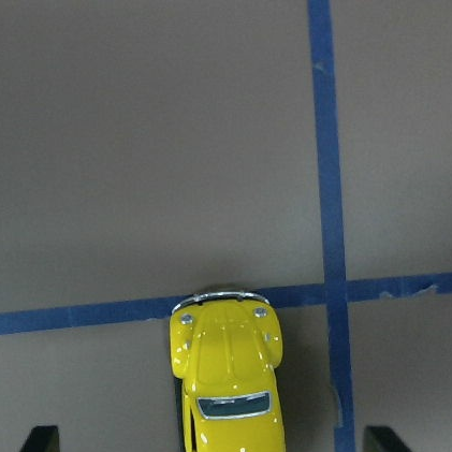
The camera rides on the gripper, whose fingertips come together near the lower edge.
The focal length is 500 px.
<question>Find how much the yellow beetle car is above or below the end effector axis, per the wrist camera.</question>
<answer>Up 1.0 inches</answer>
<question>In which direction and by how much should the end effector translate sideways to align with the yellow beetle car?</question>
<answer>Right 0.4 inches</answer>
